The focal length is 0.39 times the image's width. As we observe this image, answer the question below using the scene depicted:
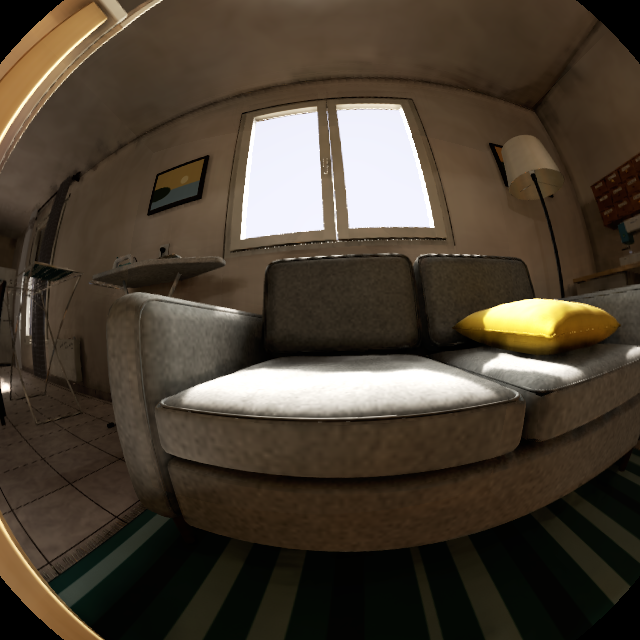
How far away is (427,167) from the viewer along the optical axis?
3.889ft

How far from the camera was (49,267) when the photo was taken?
82.0cm

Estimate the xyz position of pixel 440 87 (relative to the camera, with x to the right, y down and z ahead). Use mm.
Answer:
(988, -1906, 1203)

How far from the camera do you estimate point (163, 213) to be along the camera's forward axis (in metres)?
1.387

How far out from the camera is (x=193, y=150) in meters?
1.395

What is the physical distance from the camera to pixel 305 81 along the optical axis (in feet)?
4.318

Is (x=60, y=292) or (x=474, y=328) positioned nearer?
(x=474, y=328)

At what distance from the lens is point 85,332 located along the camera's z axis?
4.766 ft

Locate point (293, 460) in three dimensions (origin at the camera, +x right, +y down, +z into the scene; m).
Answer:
(-0.032, 0.172, 0.268)

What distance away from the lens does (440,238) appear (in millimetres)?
1174

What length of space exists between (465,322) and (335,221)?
33.62 inches

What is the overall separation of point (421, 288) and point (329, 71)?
187.5 cm

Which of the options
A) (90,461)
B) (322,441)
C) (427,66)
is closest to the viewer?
(322,441)

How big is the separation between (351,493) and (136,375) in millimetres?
381

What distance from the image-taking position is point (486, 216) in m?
1.145

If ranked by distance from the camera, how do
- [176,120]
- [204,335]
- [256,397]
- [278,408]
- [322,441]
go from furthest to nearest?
[176,120]
[204,335]
[256,397]
[278,408]
[322,441]

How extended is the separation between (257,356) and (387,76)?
2.244 m

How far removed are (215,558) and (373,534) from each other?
1.250 feet

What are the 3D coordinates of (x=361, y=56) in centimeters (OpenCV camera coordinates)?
(30.7, -194.7, 105.4)

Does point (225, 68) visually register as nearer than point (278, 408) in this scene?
No

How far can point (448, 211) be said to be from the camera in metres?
1.178

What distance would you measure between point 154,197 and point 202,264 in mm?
997

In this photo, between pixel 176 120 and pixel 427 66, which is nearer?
pixel 427 66
